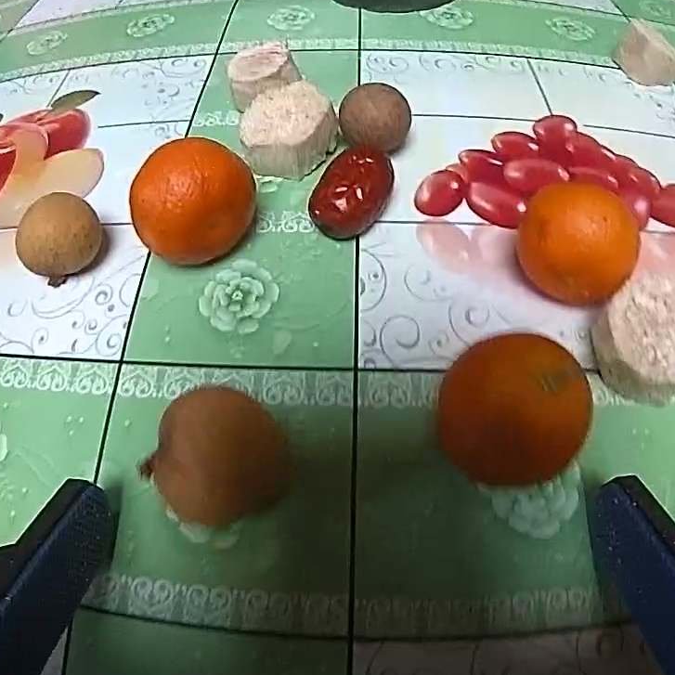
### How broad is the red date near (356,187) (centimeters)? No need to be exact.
2 centimeters

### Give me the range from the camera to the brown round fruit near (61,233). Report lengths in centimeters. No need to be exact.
14 centimeters

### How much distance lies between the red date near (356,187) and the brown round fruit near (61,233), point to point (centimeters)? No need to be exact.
8 centimeters

